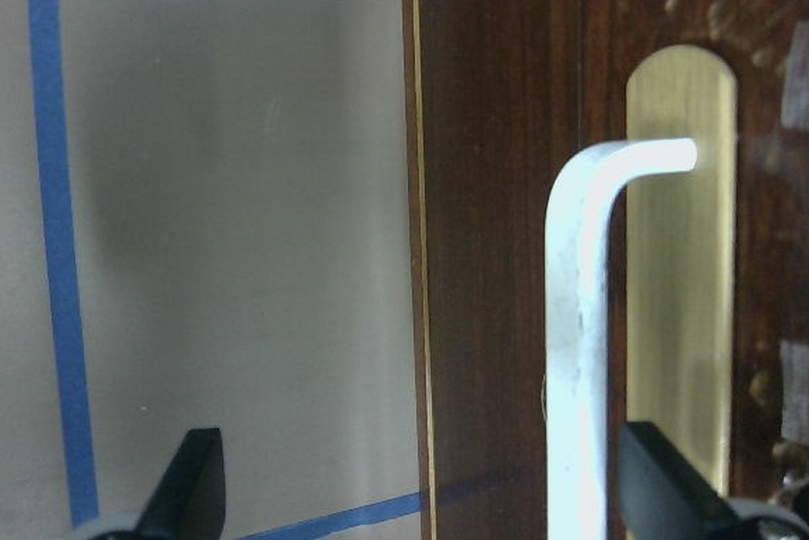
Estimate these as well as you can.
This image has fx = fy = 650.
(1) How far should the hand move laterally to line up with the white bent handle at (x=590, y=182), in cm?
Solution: 4 cm right to line up with the white bent handle at (x=590, y=182).
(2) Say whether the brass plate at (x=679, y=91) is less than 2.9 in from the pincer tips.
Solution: Nope
